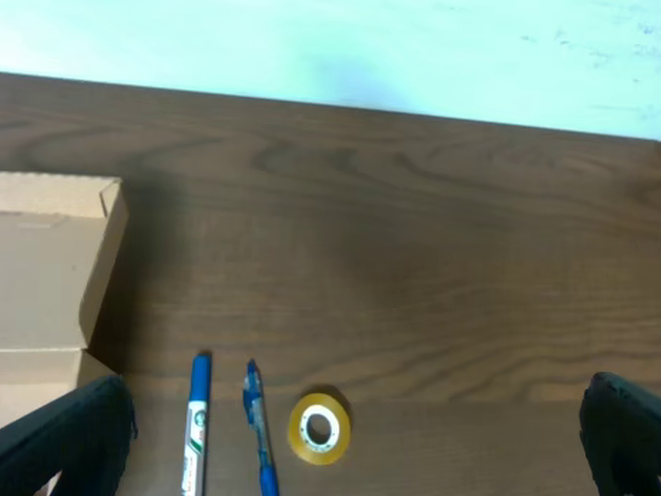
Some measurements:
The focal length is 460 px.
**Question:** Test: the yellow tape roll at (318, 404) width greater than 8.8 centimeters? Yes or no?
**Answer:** no

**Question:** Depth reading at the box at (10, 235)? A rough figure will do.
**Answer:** 37 centimeters

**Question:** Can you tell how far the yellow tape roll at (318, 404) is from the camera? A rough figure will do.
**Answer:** 40 centimeters

